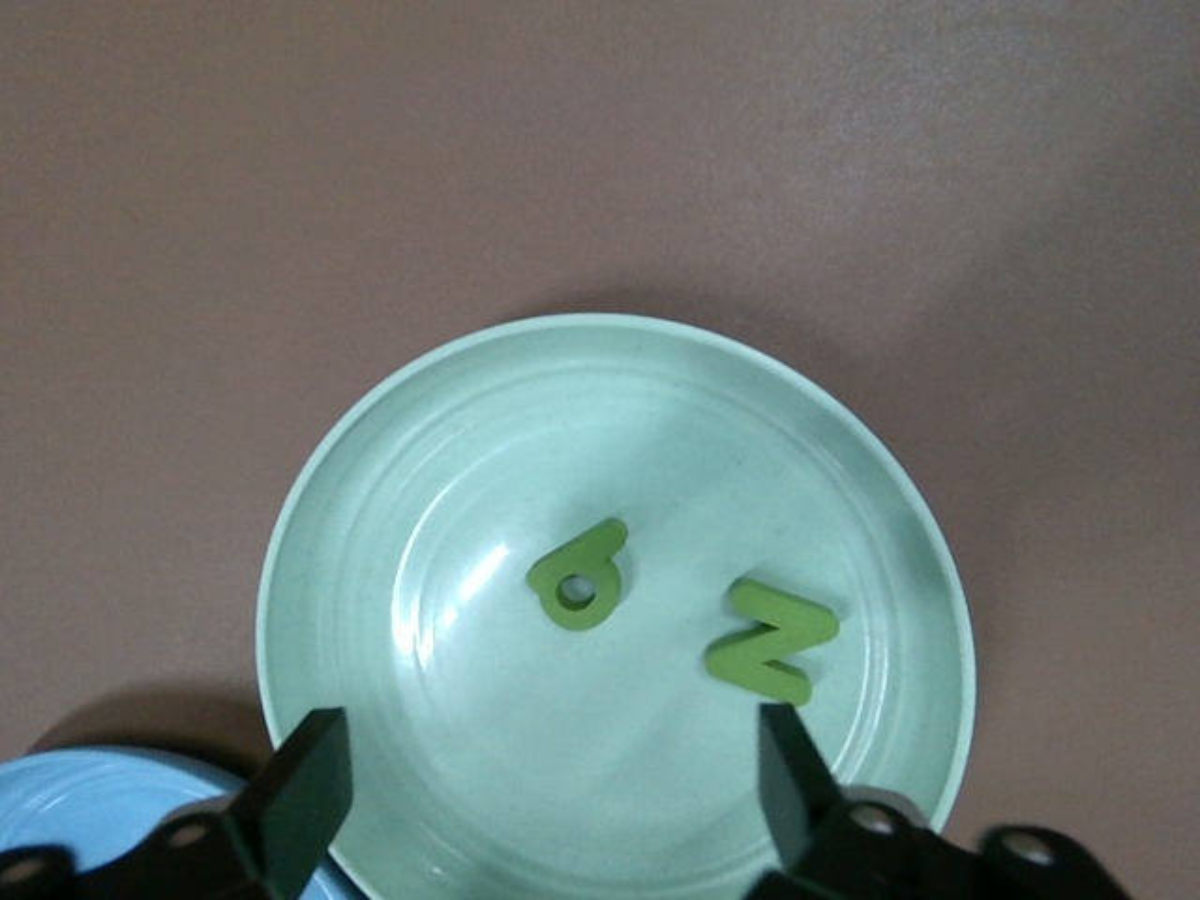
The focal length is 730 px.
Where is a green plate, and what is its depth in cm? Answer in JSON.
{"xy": [548, 758], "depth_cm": 22.6}
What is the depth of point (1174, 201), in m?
0.185
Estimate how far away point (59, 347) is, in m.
0.238
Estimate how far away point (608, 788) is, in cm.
22.4
